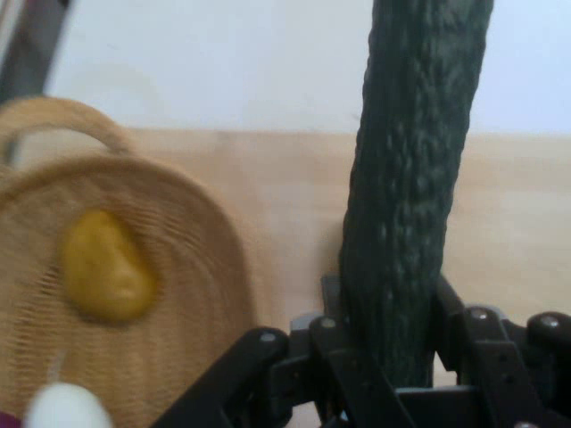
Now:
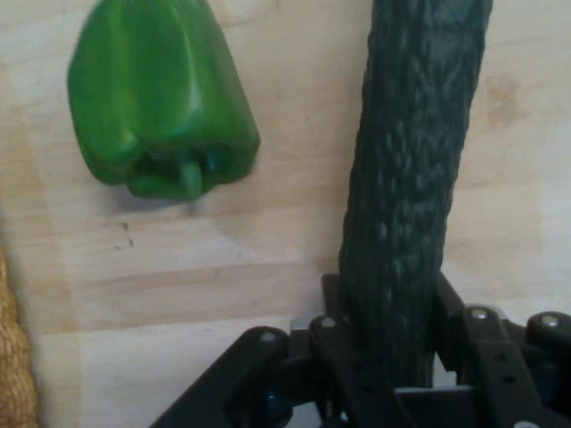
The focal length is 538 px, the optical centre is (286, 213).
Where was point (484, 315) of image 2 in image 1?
on the gripper
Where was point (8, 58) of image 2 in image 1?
[274, 203]
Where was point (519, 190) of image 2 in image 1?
out of view
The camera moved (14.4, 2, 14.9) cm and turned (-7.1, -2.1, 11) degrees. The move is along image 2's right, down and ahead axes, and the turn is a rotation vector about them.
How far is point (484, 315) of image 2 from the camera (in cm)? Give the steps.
Match in image 1: it moves with the camera, so can't triangulate
Estimated depth: about 13.8 cm
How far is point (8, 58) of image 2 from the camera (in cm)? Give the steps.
Match in image 1: (274, 203)
Lens distortion: small
Corrected for the turn = (274, 203) rotated by (7.1, 2.1, -11) degrees = (285, 137)
Shift in x = 285 - 8 = 277 px
Pixels from centre = 285 - 286 = -1 px
Depth = (focal length * move right - pixels from centre * move ahead) / shift = (538 * 14.4 - (-1) * 14.9) / 277 = (7747.2 - (-14.9)) / 277 = 7762.1 / 277 = 28.0 cm
